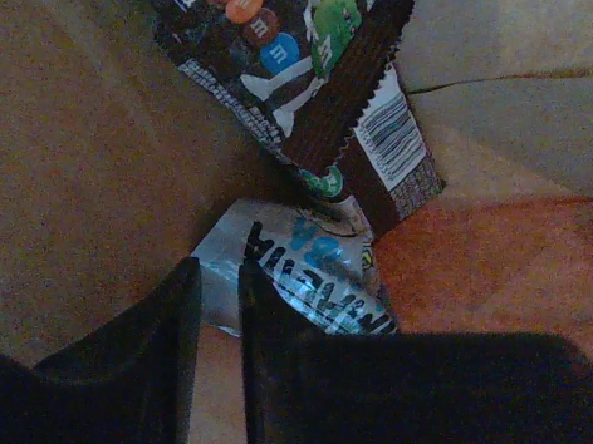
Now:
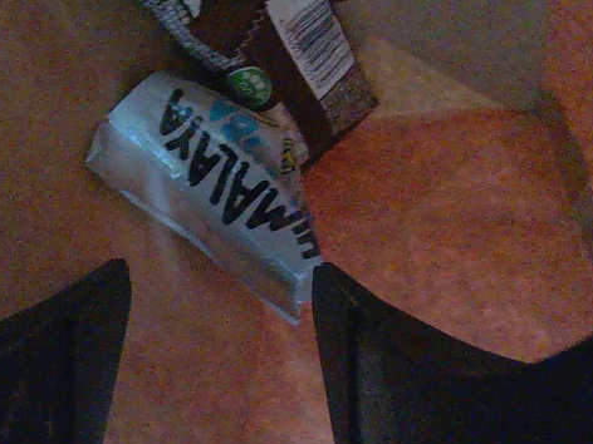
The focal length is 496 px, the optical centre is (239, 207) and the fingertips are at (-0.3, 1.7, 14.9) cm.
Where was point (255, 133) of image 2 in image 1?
[336, 250]
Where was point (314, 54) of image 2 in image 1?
[387, 149]
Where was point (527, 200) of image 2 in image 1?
out of view
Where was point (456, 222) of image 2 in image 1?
[529, 320]
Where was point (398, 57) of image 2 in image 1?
[468, 144]
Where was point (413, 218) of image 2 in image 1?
[483, 314]
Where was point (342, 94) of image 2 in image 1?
[412, 184]
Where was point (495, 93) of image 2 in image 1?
[567, 180]
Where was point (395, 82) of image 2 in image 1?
[462, 165]
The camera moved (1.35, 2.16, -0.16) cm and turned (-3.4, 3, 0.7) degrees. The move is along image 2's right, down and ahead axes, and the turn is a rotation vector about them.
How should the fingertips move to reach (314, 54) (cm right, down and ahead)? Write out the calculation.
Same point in image 1: (387, 149)
Lens distortion: small
With the camera's turn undone = (387, 149) rotated by (3.4, -3, -0.7) degrees = (359, 118)
Shift in y = 118 - 54 = 64 px
Pixels from centre = 118 - 207 = -89 px
Depth = (focal length × move down - pixels from centre × move ahead) / shift = (496 × 2.16 - (-89) × (-0.16)) / 64 = (1071.36 - 14.24) / 64 = 1057.12 / 64 = 16.5 cm
Right of the camera = (x - centre x) × depth / focal length = (314 - 239) × 16.5 / 496 = 2.5 cm
Down from the camera = (y - centre y) × depth / focal length = (54 - 207) × 16.5 / 496 = -5.1 cm
From the fingertips = (right, down, depth) - fingertips = (2.5, -5.1, 16.5) - (-0.3, 1.7, 14.9) = (2.8, -6.8, 1.6) cm
Between the fingers? no
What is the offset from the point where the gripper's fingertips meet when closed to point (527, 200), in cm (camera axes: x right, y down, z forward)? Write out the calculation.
Same point in image 1: out of view, so can't triangulate
Estimated depth ≈ 17.0 cm
Right of the camera = (x - centre x) × depth / focal length = (527 - 239) × 17.0 / 496 = 9.9 cm
Down from the camera = (y - centre y) × depth / focal length = (200 - 207) × 17.0 / 496 = -0.2 cm
From the fingertips = (right, down, depth) - fingertips = (9.9, -0.2, 17.0) - (-0.3, 1.7, 14.9) = (10.2, -1.9, 2.1) cm
Between the fingers? no
